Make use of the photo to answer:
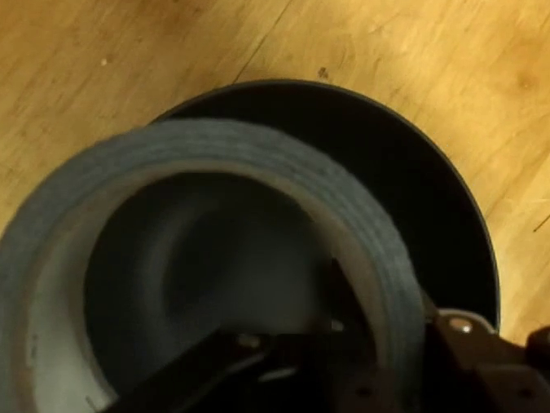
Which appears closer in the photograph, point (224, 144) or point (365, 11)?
point (224, 144)

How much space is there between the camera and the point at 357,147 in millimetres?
264

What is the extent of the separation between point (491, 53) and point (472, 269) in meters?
0.119

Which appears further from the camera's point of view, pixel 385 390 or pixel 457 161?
pixel 457 161

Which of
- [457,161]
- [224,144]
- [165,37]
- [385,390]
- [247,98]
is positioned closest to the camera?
[385,390]

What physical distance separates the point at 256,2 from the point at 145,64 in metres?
0.061

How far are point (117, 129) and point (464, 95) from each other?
0.173 meters

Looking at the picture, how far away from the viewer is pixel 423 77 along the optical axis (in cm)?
30.4

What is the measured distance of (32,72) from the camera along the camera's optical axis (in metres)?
0.271

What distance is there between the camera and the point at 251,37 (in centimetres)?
28.9

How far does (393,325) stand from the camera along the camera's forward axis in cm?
13.3

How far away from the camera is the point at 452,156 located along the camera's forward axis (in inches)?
12.10

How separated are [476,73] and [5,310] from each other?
0.256m

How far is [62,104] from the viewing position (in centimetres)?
27.4

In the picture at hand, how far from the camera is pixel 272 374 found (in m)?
0.118

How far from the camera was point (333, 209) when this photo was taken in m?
0.132

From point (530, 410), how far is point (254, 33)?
0.760ft

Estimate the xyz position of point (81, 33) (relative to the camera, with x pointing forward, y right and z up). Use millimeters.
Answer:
(275, -90, 80)

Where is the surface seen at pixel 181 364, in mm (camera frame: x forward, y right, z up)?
(111, -18, -30)

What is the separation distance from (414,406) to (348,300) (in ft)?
0.091

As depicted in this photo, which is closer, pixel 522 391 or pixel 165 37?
pixel 522 391

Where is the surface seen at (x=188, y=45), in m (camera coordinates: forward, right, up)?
(0.284, -0.041, 0.076)

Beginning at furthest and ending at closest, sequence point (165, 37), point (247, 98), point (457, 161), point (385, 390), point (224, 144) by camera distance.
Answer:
1. point (457, 161)
2. point (165, 37)
3. point (247, 98)
4. point (224, 144)
5. point (385, 390)
